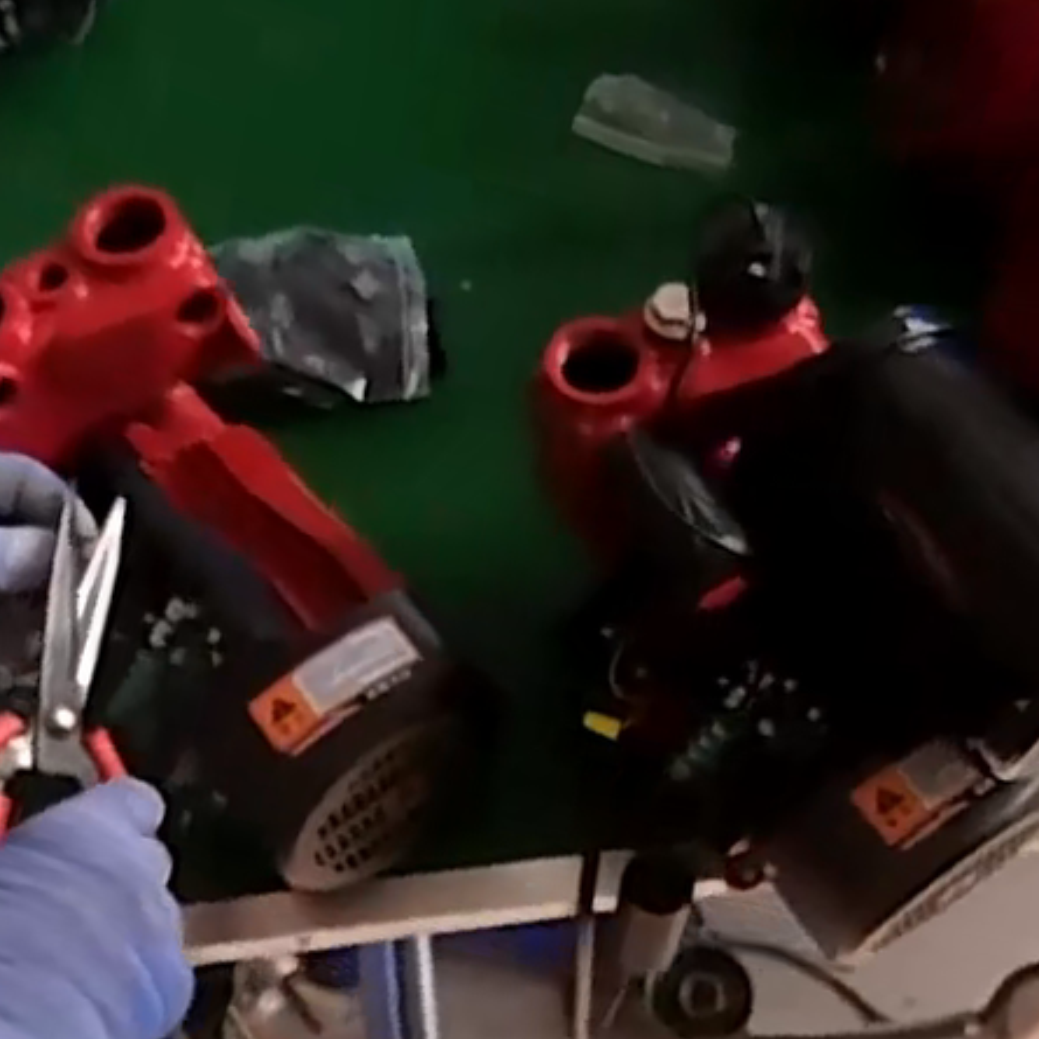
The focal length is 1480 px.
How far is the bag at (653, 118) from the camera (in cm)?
91.5
